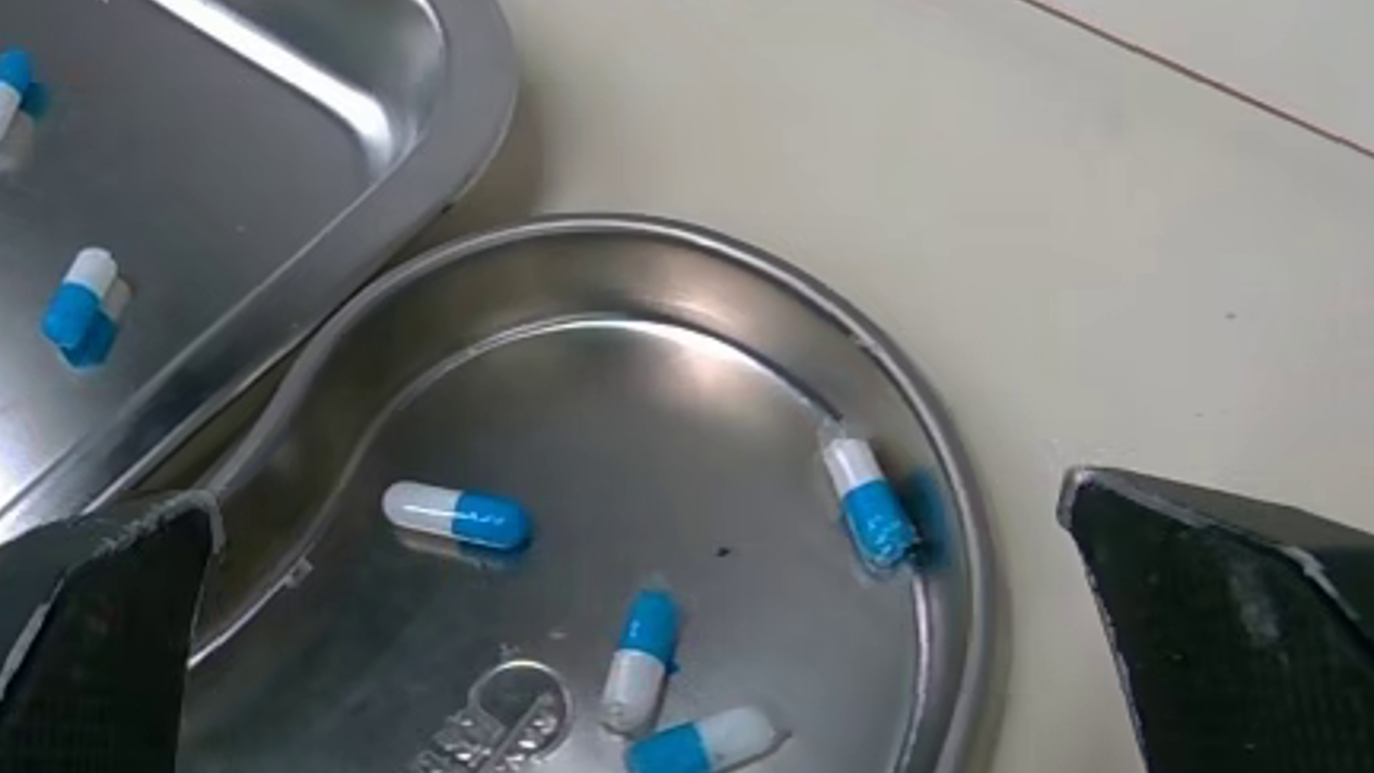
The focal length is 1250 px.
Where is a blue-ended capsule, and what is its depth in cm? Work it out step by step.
Location: (882, 532)
Endpoints: (833, 434), (899, 565)
Span in pixels = sqrt((899 - 833)^2 + (565 - 434)^2) = 147 px
Actual span: about 2.2 cm
Distance = focal length * actual span / span in pixels = 1250 * 2.2 / 147 = 18.7 cm
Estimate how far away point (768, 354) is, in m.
0.19
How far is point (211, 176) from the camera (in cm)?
23.6
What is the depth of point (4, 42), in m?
0.26
